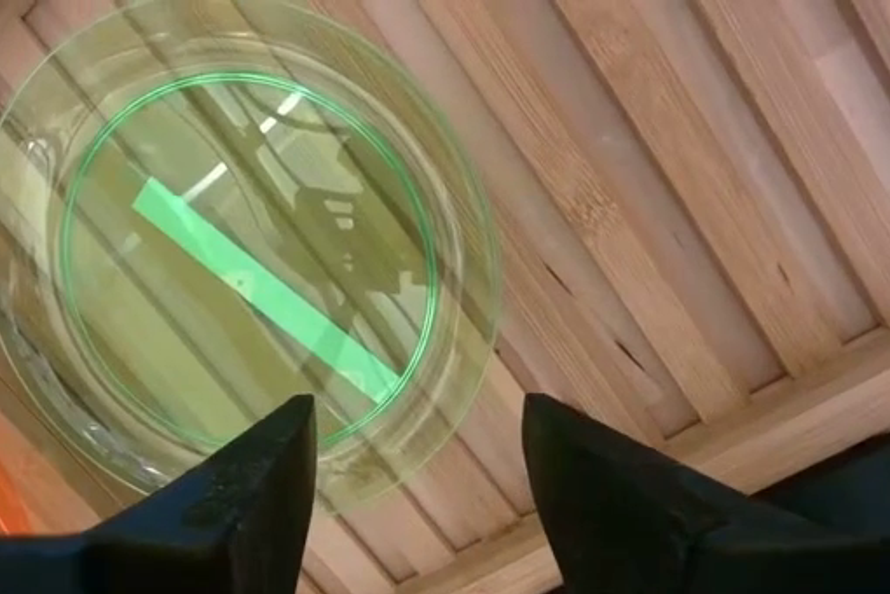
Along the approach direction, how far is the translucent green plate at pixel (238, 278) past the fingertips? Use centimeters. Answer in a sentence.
The along-axis distance from the fingertips to the translucent green plate at pixel (238, 278) works out to 5.8cm.
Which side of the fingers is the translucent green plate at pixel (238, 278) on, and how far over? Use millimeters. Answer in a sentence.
The lateral offset of the translucent green plate at pixel (238, 278) from the gripper fingertips is 49mm left.
